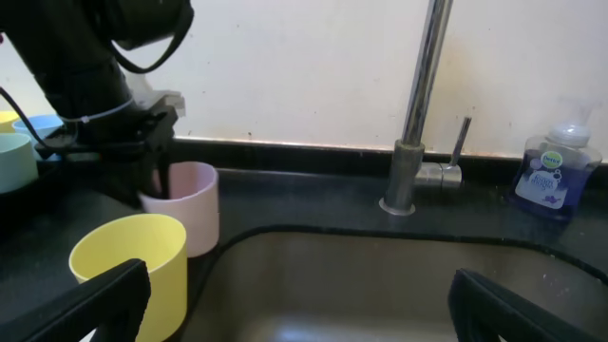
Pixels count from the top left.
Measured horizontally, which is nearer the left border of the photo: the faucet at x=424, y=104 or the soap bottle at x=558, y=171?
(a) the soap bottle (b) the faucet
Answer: b
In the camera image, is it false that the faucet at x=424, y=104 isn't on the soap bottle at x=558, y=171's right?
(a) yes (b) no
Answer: b
